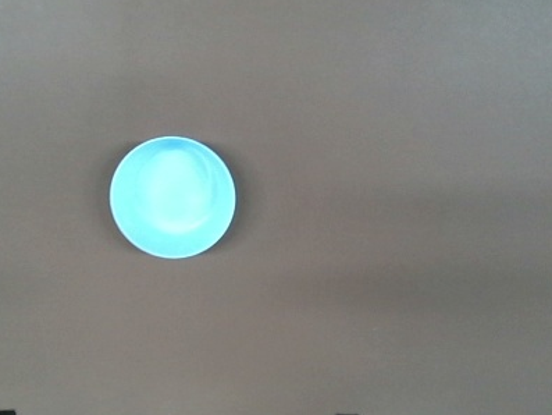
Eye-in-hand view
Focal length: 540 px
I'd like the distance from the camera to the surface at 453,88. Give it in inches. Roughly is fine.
About 22 inches
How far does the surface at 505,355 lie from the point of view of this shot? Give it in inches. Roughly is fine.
About 25 inches
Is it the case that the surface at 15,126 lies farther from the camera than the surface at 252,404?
No
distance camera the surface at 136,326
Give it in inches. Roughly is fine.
About 23 inches
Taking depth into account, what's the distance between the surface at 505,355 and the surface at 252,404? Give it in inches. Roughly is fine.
About 12 inches
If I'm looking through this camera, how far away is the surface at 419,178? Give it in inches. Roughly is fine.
About 23 inches
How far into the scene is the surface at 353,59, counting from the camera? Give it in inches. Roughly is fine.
About 21 inches
